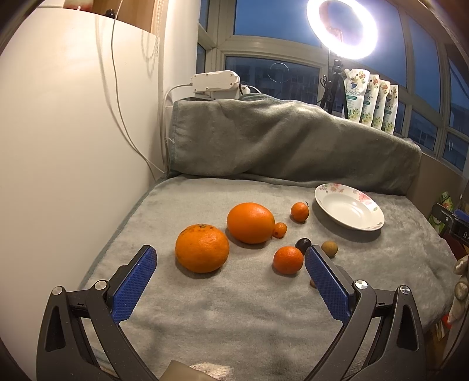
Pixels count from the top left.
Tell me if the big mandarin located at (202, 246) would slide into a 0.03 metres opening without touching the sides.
Nope
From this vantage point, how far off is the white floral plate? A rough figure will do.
That's 0.36 metres.
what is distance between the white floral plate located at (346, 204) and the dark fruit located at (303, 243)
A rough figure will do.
Roughly 0.20 metres.
